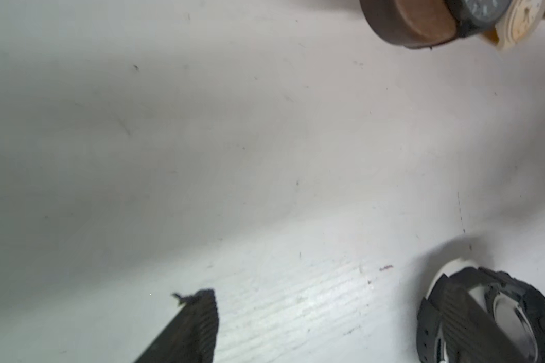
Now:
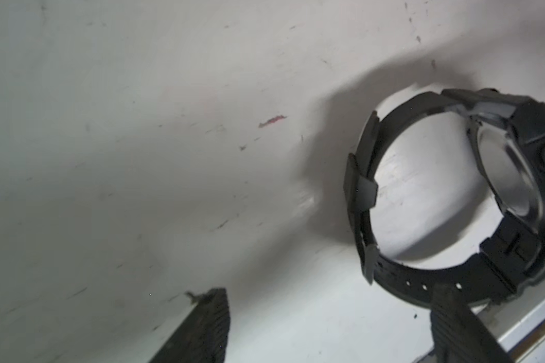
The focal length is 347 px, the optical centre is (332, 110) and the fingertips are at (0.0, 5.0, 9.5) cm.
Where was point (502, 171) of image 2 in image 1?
[513, 326]
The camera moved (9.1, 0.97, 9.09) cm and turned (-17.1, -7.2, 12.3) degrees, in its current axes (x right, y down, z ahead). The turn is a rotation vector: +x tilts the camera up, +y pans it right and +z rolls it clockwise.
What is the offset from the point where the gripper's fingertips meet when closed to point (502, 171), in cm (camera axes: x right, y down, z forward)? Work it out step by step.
In image 1: (513, 326)
Lens distortion: small
Without the rotation = (513, 326) rotated by (17.1, 7.2, -12.3) degrees = (578, 169)
Parallax in x = 578 - 502 = 76 px
Pixels from centre = 578 - 332 = 246 px
Depth = (focal length * move right - pixels from centre * move ahead) / parallax = (347 * 9.1 - 246 * 9.09) / 76 = (3157.7 - 2236.14) / 76 = 921.56 / 76 = 12.1 cm
Right of the camera = (x - centre x) * depth / focal length = (502 - 332) * 12.1 / 347 = 5.9 cm
Down from the camera = (y - centre y) * depth / focal length = (171 - 110) * 12.1 / 347 = 2.1 cm
From the fingertips = (right, down, depth) - fingertips = (5.9, 2.1, 12.1) - (0.0, 5.0, 9.5) = (5.9, -2.9, 2.6) cm
Between the fingers? no
